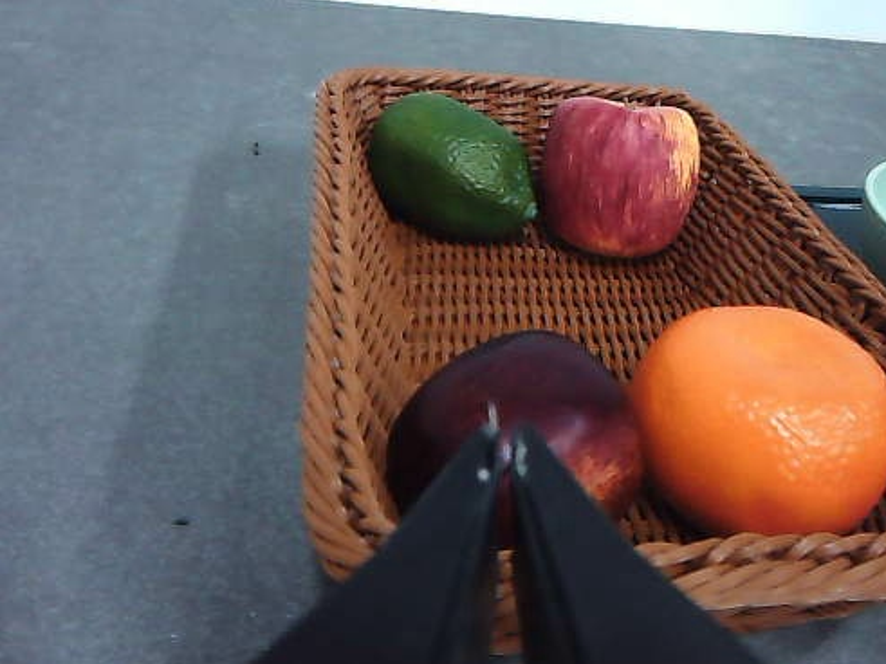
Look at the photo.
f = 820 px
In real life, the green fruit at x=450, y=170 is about 8.0 cm long.
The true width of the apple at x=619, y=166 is 6.7 cm.
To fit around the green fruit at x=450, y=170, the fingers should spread 5.6 cm.
